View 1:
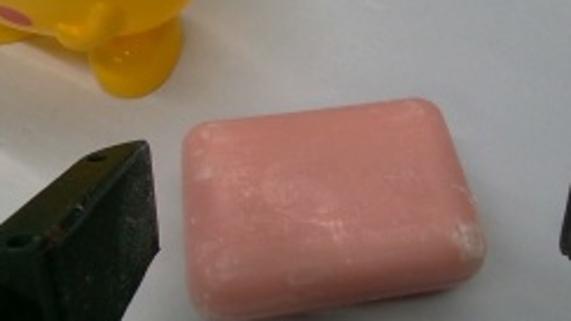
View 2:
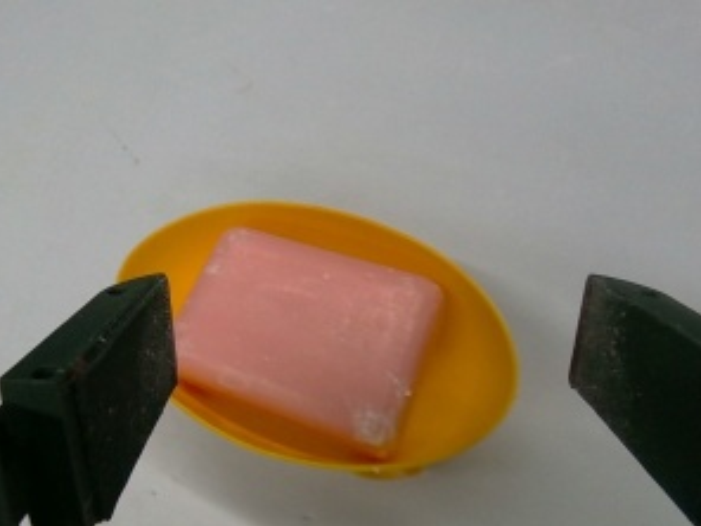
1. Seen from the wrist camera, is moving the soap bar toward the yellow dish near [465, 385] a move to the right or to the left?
Right
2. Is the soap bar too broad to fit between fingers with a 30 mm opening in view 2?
Yes
